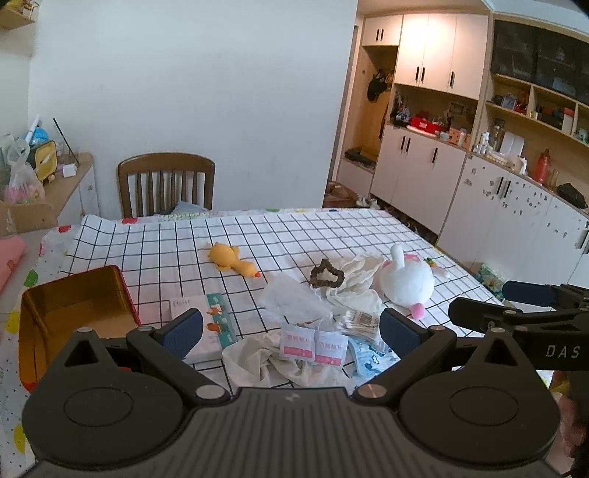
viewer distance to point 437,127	214.8 centimeters
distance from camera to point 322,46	118.1 centimeters
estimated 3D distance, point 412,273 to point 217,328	33.7 centimeters
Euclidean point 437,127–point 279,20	181.6 centimeters
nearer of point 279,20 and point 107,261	Point 107,261
